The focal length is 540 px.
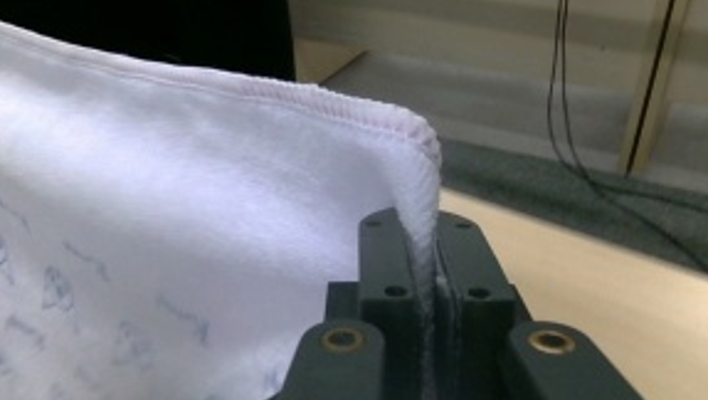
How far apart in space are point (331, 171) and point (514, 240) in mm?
318

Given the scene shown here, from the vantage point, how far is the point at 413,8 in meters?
1.543

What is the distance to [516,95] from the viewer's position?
1.643 m

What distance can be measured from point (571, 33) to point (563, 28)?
2.2 cm

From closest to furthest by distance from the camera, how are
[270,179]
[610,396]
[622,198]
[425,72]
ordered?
[610,396] < [270,179] < [622,198] < [425,72]

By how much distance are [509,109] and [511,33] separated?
308mm

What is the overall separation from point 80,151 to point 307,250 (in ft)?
0.296

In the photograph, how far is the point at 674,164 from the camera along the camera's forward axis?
1473 millimetres

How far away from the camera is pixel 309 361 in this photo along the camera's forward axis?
6.6 cm

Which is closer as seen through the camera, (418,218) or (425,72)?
(418,218)

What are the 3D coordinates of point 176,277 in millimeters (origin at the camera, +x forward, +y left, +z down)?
(163, 54, 24)

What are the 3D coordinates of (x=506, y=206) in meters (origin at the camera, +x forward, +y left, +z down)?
(1.452, -0.417, 0.017)

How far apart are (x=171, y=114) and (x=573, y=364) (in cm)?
12.9

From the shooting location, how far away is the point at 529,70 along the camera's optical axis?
145.2 centimetres

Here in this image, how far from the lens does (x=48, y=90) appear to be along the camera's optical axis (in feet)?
0.592

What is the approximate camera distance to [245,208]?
142 mm

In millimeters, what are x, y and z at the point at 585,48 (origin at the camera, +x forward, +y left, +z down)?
(1328, -576, -376)

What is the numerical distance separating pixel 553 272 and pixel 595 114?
48.75 inches

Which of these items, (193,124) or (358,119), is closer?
(358,119)

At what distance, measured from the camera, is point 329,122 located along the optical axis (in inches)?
4.81

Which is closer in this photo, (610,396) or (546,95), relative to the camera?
(610,396)

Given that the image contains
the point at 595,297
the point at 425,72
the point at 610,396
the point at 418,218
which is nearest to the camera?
the point at 610,396

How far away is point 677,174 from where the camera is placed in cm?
144.6
